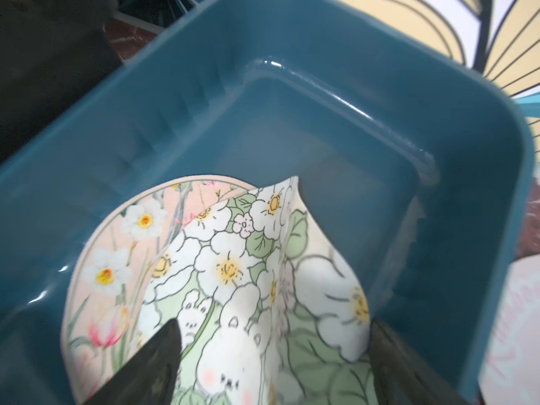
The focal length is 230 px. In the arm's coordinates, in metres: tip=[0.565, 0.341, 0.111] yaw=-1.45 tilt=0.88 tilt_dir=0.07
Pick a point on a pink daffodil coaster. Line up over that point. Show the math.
Pink daffodil coaster: at (115, 252)
Going straight down, the gripper lands at: (267, 320)
Error right in the picture: about -0.117 m
Error up in the picture: about 0.042 m
Picture right, in the arm's axes = (cos(yaw), sin(yaw)) = (cos(-1.45), sin(-1.45)) = (0.121, -0.993)
Picture up, in the arm's axes = (-sin(yaw), cos(yaw)) = (0.993, 0.121)
Move = error right * picture right + error up * picture up = -0.117 * (0.121, -0.993) + 0.042 * (0.993, 0.121) = (0.028, 0.121) m
Target = tip + move = (0.565, 0.341) + (0.028, 0.121) = (0.593, 0.462) m
Length of the move = sqrt(0.028^2 + 0.121^2) = 0.124 m
Lined up already (within 0.02 m)? 0.124 >= 0.02, so no
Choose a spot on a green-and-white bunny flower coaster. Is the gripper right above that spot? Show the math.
Green-and-white bunny flower coaster: at (235, 266)
Going straight down, the gripper lands at: (267, 320)
Error right in the picture: about -0.024 m
Error up in the picture: about 0.032 m
Picture right, in the arm's axes = (cos(yaw), sin(yaw)) = (cos(-1.45), sin(-1.45)) = (0.121, -0.993)
Picture up, in the arm's axes = (-sin(yaw), cos(yaw)) = (0.993, 0.121)
Move = error right * picture right + error up * picture up = -0.024 * (0.121, -0.993) + 0.032 * (0.993, 0.121) = (0.029, 0.028) m
Target = tip + move = (0.565, 0.341) + (0.029, 0.028) = (0.594, 0.369) m
Length of the move = sqrt(0.029^2 + 0.028^2) = 0.040 m
Lined up (within 0.02 m)? 0.040 >= 0.02, so no
